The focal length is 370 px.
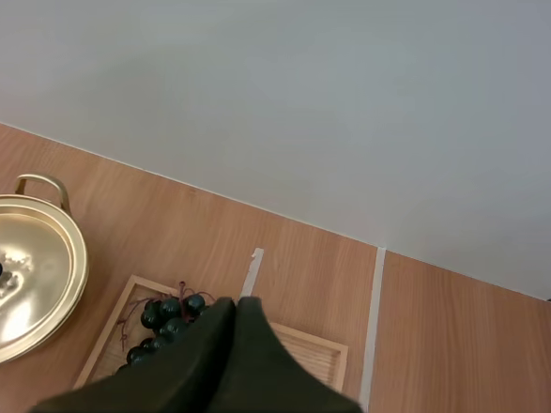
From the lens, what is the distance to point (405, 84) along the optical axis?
0.29 metres

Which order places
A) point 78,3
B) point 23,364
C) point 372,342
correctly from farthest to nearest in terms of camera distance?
1. point 372,342
2. point 23,364
3. point 78,3

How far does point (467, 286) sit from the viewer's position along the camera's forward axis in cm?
50.8

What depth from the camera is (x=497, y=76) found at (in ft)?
0.88

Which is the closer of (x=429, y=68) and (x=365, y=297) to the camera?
(x=429, y=68)

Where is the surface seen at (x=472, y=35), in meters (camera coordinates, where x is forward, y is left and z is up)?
(0.250, -0.136, 0.118)

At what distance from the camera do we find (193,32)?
0.31 metres

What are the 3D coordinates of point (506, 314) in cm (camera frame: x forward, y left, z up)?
(49.6, -32.2, -15.1)

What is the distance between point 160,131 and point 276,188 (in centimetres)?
15.4

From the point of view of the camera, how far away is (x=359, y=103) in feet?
1.06

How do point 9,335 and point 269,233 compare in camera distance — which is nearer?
point 9,335

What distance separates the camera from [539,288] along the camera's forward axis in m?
0.50

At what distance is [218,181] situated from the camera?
1.595 ft

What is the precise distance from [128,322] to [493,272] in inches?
18.71

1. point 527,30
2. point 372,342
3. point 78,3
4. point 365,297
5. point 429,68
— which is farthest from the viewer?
point 365,297

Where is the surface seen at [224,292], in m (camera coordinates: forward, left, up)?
(0.445, 0.062, -0.106)

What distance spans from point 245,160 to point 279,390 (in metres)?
0.38

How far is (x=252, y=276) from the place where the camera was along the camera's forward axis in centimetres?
46.1

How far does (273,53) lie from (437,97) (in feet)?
0.46

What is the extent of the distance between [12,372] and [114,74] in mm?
319

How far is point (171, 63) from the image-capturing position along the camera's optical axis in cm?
33.9

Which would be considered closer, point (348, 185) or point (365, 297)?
point (348, 185)

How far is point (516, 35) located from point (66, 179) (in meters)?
0.51
